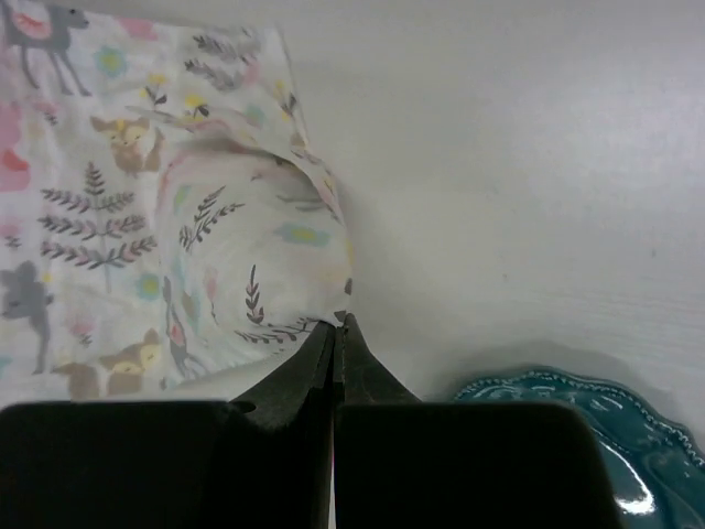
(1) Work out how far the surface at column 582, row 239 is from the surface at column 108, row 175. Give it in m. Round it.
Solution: about 0.38 metres
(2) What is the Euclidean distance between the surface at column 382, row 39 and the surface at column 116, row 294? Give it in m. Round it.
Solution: about 0.31 metres
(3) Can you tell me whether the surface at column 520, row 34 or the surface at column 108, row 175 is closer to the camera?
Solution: the surface at column 520, row 34
